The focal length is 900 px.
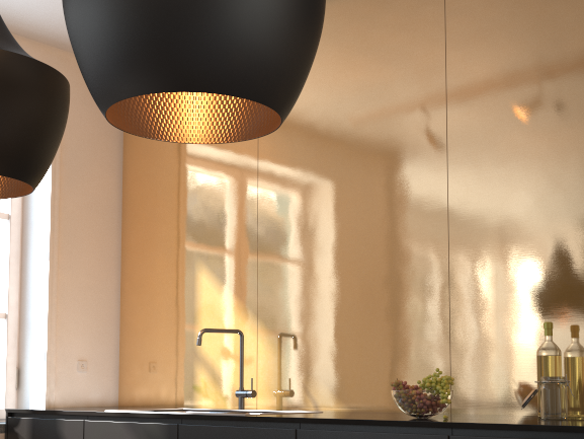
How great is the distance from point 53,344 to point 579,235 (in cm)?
273

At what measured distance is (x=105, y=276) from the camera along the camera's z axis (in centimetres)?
495

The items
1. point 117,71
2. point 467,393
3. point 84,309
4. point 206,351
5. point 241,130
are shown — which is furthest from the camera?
point 84,309

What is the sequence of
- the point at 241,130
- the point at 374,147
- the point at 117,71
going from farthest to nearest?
1. the point at 374,147
2. the point at 241,130
3. the point at 117,71

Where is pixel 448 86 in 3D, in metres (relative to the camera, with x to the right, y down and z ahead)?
(0.65, -0.54, 3.75)

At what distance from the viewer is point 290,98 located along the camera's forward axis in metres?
1.39

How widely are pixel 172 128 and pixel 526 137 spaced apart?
2.21 m

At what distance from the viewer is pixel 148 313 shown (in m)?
4.83

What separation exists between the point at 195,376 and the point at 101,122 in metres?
1.55

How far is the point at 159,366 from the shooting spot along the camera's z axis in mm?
4716

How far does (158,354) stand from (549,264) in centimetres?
225

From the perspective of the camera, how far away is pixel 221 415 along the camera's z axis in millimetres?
3379

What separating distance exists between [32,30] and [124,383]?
1903 millimetres

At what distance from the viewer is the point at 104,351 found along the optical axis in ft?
16.0

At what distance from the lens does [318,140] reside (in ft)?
13.7

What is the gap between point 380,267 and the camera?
152 inches

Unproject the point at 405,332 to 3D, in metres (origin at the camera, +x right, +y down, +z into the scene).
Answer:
(0.47, 0.47, 3.71)

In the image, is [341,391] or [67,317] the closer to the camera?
[341,391]

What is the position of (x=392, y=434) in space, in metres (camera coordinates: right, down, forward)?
(0.33, 0.70, 2.85)

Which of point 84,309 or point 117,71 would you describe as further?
point 84,309

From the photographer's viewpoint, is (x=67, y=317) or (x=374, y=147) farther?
(x=67, y=317)

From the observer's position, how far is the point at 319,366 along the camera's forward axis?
399 cm

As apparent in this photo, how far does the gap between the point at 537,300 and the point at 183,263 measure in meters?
2.02
